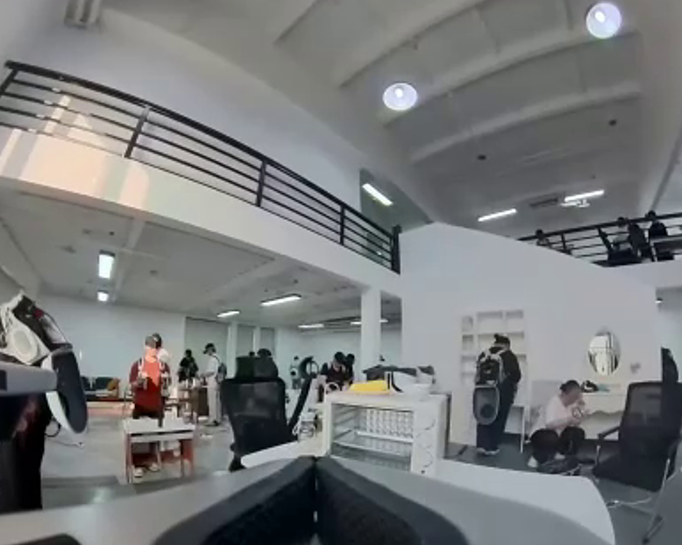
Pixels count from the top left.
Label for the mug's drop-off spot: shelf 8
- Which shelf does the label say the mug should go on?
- The mug should go on shelf 8.
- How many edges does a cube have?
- A cube has twelve edges.
- Is the distance from the camera to the spot at pixel column 112, row 370 greater than the distance to the toaster oven at column 385, row 427? True or false?
- True.
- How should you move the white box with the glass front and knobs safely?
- Clear its top, then keep it level.
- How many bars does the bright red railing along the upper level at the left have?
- The railing along the upper level at the left is black, not red.
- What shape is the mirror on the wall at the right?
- The mirror is oval.
